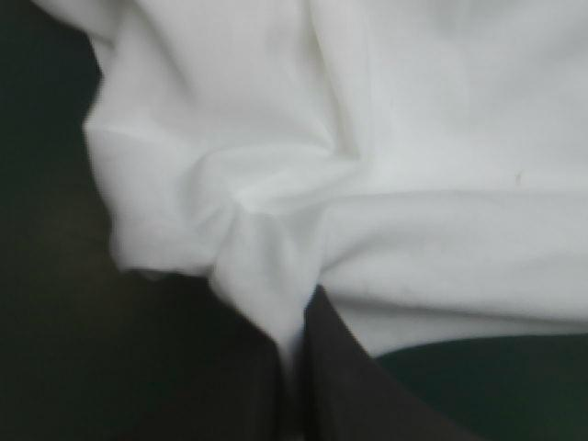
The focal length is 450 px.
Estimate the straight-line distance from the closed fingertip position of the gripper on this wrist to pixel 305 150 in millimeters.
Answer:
69

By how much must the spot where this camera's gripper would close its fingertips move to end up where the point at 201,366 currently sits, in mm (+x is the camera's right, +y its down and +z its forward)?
(-40, 41, 76)

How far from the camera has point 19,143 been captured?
177mm

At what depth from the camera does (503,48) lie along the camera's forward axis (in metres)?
0.171

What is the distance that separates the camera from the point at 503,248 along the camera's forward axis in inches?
6.59

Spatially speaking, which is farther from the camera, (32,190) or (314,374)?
(32,190)

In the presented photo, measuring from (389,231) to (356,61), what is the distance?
0.201ft

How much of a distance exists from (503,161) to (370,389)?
0.132 meters

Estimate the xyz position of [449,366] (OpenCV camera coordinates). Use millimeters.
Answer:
(69, 73, 199)

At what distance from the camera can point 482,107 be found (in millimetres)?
174

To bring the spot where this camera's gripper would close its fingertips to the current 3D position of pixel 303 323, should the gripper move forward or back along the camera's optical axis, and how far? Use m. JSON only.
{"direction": "back", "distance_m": 0.025}

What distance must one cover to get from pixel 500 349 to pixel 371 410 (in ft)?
0.529

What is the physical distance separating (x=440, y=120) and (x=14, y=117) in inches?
6.39

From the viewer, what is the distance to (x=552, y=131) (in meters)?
0.176

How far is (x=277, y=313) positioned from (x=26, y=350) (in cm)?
14.9

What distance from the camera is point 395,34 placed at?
0.168 meters

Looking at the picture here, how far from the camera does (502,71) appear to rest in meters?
0.172

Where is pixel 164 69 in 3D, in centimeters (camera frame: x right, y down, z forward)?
(-4.4, -4.5, 16.1)

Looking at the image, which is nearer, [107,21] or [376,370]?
[376,370]

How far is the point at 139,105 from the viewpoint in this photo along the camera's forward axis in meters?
0.166

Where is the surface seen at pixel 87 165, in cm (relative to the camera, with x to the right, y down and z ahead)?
(-8.0, -1.3, 18.0)

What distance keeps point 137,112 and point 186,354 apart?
10.4 centimetres

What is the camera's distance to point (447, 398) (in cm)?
20.2

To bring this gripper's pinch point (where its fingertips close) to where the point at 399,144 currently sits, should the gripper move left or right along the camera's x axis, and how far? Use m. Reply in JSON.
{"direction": "right", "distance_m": 0.039}

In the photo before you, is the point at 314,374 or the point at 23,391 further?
the point at 23,391
